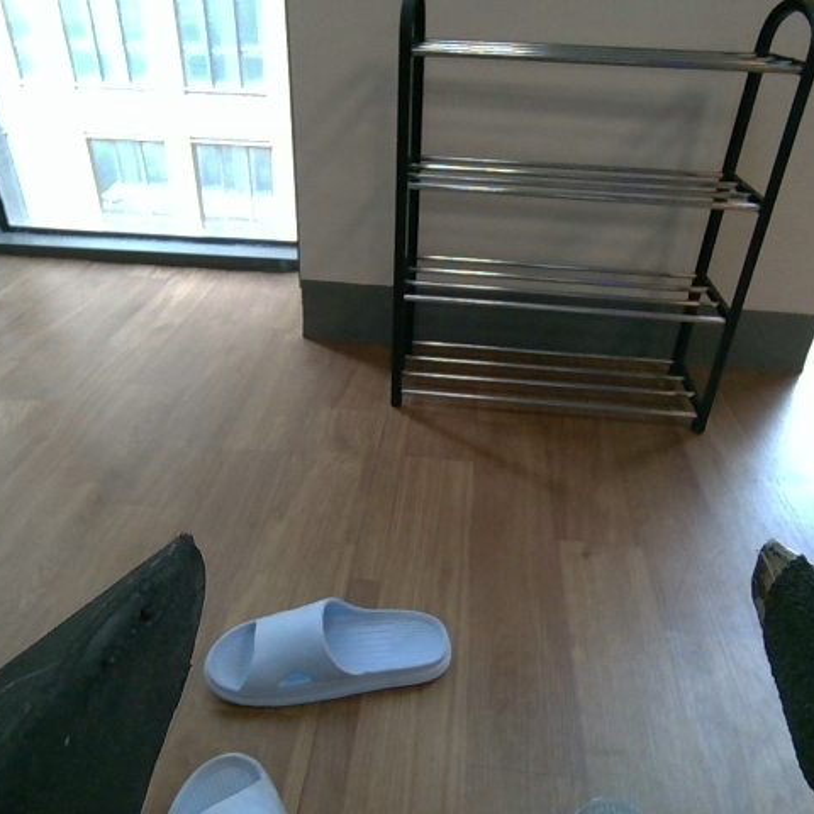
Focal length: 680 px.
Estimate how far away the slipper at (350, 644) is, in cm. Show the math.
True size ≈ 23.6 cm
Edge pixels: (206, 670), (445, 628)
Size in pixels = √((445 − 206)² + (670 − 628)²) = 243 px
Depth = focal length × true size / size in pixels = 680 × 23.6 / 243 = 66.0 cm
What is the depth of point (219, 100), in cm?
162.3
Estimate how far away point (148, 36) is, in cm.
155.7
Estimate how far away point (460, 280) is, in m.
1.181
